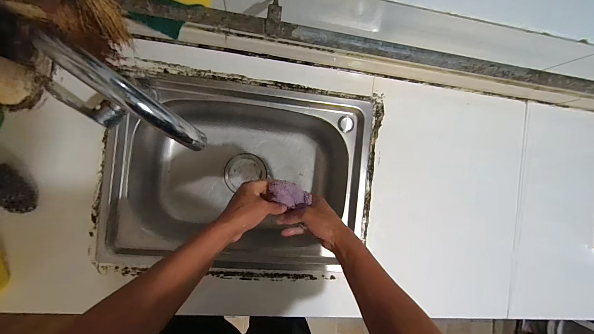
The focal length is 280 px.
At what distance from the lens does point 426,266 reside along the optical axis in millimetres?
844

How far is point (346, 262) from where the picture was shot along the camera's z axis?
44.5 centimetres

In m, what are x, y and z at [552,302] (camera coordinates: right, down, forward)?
(1.280, 0.679, 1.418)

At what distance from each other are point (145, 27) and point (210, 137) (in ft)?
1.06

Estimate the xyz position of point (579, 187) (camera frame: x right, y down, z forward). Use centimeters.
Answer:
(117.2, 8.5, 117.3)

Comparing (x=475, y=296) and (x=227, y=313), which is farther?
(x=475, y=296)

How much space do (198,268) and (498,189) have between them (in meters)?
0.73

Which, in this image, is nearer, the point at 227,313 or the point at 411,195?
the point at 227,313

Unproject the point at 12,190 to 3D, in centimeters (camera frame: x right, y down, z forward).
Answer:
(-50.2, 4.1, 49.8)

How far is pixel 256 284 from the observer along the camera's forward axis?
583mm

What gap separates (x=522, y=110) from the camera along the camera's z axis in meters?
0.67

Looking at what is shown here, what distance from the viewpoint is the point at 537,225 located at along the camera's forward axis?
1427 millimetres

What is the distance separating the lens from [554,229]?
134.9 cm

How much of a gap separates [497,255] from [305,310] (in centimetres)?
51.5

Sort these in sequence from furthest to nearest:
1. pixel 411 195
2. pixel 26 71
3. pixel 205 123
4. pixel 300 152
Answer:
1. pixel 411 195
2. pixel 300 152
3. pixel 205 123
4. pixel 26 71

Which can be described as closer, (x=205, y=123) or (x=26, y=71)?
(x=26, y=71)

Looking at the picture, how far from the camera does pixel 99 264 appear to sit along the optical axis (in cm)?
52.9

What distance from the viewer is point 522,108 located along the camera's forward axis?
0.68 m

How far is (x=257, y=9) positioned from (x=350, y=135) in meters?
0.31

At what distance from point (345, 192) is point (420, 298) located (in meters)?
0.47

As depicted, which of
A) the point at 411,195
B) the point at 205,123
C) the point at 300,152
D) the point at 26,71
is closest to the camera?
the point at 26,71

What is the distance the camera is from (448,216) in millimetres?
805

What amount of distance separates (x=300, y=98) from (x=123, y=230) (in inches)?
17.29
